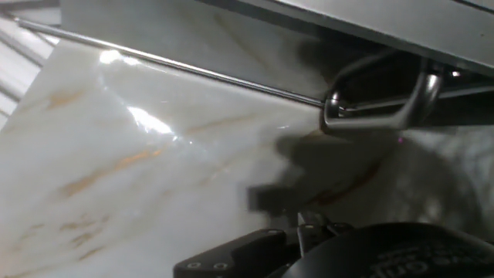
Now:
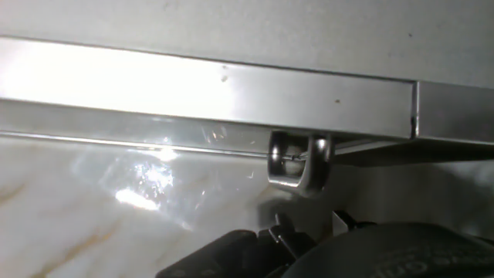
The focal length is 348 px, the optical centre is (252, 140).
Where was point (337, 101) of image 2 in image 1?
[482, 35]
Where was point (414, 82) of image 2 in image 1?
out of view
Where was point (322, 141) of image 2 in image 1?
[433, 78]
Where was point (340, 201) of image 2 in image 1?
[374, 157]
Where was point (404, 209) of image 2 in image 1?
[432, 175]
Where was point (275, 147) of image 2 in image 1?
[335, 93]
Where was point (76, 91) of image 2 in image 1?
out of view
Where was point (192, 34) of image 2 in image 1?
out of view
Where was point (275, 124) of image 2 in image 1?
[423, 45]
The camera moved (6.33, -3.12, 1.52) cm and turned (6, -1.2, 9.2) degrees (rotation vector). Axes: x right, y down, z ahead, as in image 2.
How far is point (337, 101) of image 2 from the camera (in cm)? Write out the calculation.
Same point in image 1: (482, 35)
Lens distortion: small
With the camera's turn undone = (482, 35) rotated by (-6, 1.2, -9.2) degrees = (469, 37)
Shift in x = 469 - 337 = 132 px
Pixels from centre = 469 - 252 = 217 px
Depth = (focal length × move right - pixels from centre × move ahead) / shift = (348 × 6.33 - 217 × 1.52) / 132 = (2202.84 - 329.84) / 132 = 1873 / 132 = 14.2 cm
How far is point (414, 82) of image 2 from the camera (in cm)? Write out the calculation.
Same point in image 1: out of view, so can't triangulate
Depth ≈ 14.8 cm
